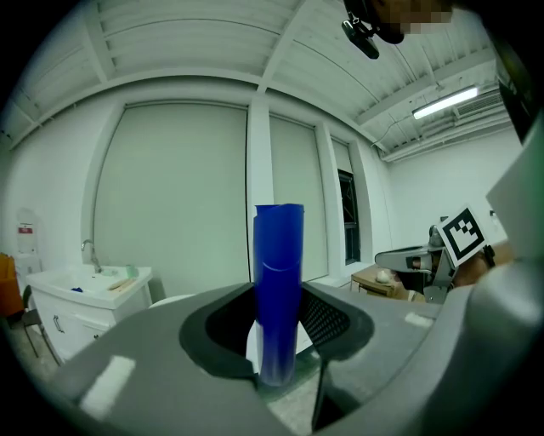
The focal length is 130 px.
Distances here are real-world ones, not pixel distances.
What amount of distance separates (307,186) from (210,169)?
1.064m

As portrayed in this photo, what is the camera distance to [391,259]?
0.174 meters

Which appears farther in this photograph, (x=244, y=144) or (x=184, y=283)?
(x=244, y=144)

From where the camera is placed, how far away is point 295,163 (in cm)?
143.9

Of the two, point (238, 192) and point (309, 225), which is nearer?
point (238, 192)

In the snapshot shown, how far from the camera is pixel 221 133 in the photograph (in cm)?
110.2

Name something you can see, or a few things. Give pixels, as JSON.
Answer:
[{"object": "blue bottle", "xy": [279, 289]}]

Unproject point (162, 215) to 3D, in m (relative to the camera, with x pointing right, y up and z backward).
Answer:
(-0.912, 0.037, -0.852)

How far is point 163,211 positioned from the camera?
2.814 ft

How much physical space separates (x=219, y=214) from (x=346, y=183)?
78.00 inches

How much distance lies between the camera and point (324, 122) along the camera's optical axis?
1506 millimetres

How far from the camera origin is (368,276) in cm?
104.2

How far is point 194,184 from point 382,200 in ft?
9.316

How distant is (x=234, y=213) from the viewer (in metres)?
1.112

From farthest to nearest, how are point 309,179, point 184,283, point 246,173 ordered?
point 309,179
point 246,173
point 184,283

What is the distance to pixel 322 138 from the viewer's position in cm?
152.7

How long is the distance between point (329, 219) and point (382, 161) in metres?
2.365

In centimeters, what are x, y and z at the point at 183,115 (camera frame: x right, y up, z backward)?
(-94.4, 108.4, -93.4)
